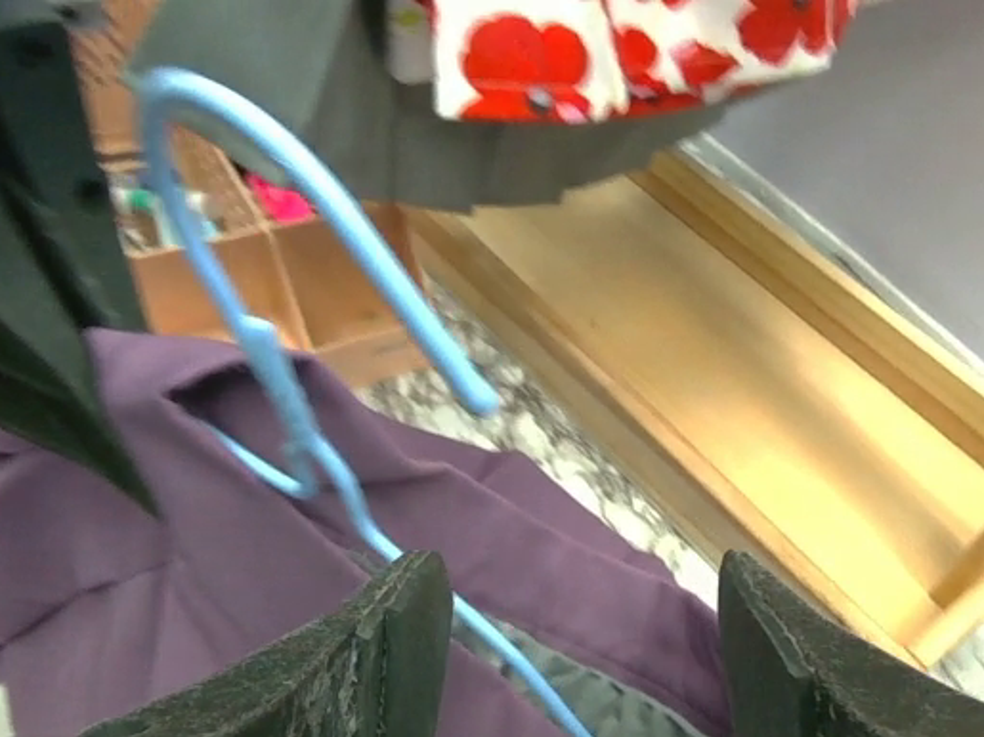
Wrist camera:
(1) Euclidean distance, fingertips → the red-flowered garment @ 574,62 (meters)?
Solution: It measures 0.252 meters.
